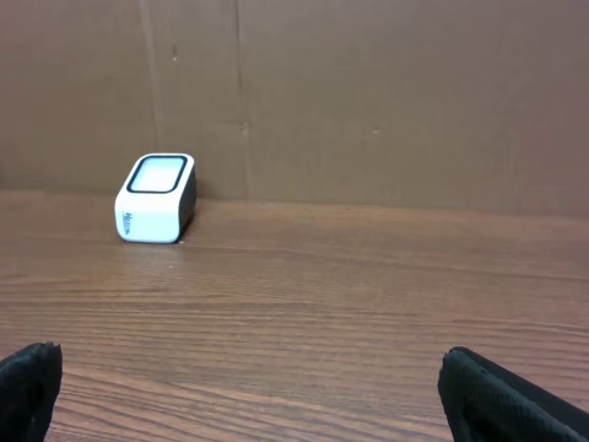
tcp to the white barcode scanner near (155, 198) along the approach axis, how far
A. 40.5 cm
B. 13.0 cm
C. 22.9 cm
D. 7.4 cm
A

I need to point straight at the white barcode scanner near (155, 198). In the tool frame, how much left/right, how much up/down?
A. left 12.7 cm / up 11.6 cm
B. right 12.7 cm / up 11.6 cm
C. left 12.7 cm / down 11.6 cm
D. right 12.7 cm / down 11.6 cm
C

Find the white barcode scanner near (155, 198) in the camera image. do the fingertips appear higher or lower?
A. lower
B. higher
A

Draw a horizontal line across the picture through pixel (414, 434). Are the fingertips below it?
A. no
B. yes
A

